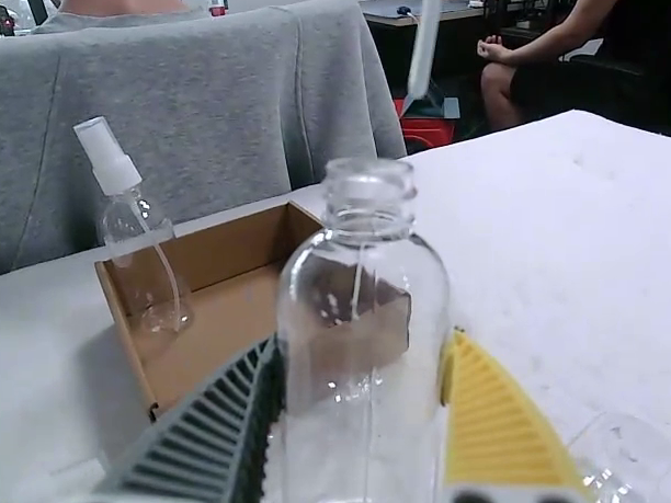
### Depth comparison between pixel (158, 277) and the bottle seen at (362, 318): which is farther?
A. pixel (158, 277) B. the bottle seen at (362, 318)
A

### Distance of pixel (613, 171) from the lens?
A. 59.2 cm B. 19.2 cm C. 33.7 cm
A

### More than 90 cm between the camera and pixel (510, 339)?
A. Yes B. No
B

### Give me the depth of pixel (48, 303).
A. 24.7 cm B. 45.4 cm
B

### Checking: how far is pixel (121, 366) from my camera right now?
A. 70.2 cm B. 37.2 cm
B

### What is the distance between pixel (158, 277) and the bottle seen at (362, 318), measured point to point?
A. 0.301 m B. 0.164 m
A

